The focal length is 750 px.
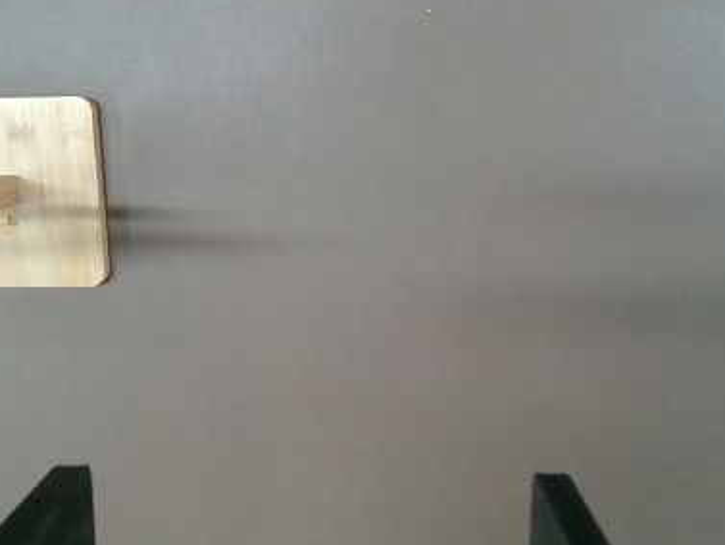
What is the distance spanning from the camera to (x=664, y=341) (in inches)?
25.04

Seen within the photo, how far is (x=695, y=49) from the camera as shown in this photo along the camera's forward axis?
58.2 centimetres

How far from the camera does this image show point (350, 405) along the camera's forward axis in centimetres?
66.1

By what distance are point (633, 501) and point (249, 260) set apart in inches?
15.73

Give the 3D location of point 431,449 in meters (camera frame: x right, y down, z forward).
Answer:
(0.061, 0.155, 0.667)

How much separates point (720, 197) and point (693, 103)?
81mm

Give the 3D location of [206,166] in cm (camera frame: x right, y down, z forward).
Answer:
(-13.0, -8.9, 62.0)

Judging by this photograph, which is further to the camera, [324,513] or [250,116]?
[324,513]

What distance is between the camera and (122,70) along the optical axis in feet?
1.98

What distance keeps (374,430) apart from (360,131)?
260 millimetres

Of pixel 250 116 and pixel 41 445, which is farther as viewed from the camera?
pixel 41 445

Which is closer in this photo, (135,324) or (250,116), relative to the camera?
(250,116)

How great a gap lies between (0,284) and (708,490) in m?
0.64

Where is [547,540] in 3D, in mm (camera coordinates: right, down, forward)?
(34, 49, 139)

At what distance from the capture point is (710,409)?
2.124 ft

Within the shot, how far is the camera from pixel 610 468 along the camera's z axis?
2.176 feet

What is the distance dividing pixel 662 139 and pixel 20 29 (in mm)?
534

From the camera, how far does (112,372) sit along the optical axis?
2.179 ft

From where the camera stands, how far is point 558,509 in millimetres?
134

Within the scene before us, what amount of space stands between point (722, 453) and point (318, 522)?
1.186ft

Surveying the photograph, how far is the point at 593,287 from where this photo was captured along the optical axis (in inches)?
24.74
